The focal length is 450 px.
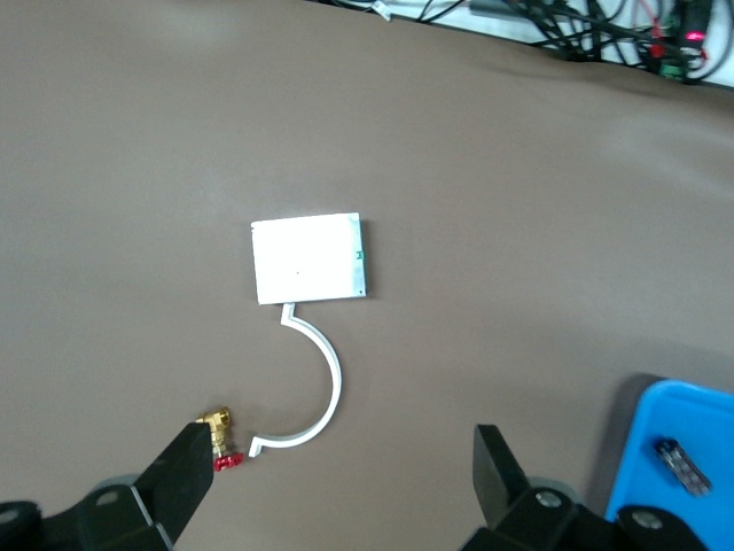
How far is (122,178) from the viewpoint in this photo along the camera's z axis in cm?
57.9

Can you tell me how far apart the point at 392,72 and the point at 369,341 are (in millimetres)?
335

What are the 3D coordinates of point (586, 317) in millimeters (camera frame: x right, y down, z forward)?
(263, 45, 538)

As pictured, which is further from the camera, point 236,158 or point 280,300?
point 236,158

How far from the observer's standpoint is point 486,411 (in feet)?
1.81

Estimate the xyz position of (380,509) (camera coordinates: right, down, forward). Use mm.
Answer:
(12, 292, 565)

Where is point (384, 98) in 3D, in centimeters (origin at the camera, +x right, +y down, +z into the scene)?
(1.7, -22.6, 55.0)

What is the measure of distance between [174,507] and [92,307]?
1.845ft

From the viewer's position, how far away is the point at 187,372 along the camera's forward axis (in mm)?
580

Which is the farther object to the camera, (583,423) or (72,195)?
(72,195)

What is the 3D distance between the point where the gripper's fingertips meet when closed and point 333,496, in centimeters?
46.0

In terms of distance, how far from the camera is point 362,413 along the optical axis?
1.847ft

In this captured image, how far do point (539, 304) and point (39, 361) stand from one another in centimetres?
66.1

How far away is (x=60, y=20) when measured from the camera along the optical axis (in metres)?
0.58

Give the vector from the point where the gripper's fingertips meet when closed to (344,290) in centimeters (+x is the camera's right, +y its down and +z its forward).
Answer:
(-2.0, -5.0, 36.0)

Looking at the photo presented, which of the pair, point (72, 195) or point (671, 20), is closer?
point (671, 20)

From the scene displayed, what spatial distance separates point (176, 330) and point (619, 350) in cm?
55.9

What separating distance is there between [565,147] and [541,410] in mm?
322

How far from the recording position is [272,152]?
0.56 meters

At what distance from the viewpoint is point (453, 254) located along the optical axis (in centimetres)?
54.8

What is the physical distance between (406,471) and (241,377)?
0.24 m

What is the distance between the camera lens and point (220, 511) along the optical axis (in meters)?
0.58

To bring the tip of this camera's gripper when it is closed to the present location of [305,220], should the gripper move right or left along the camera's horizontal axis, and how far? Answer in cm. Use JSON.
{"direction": "left", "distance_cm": 6.6}

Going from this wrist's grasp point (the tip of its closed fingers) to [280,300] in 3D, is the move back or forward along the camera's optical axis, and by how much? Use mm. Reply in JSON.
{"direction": "forward", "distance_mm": 366}

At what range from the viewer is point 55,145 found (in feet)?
1.92
